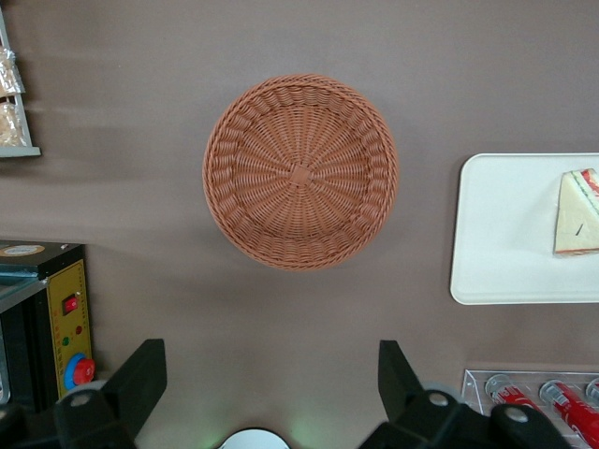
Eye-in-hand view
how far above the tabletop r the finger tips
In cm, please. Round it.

I'd estimate 46 cm.

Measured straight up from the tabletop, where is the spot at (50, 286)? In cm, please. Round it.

It's 10 cm up.

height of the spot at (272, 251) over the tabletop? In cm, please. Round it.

It's 4 cm up.

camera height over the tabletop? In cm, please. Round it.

It's 60 cm up.

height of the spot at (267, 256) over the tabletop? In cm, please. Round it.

Its height is 5 cm.

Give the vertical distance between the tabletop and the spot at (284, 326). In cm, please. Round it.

Its height is 0 cm.

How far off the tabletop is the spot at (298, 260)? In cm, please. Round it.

Its height is 4 cm.

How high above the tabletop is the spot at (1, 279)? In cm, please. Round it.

Its height is 12 cm.

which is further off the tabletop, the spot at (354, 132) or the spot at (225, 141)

The spot at (225, 141) is higher.

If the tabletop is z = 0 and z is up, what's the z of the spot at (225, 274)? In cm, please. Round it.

It's 0 cm up.

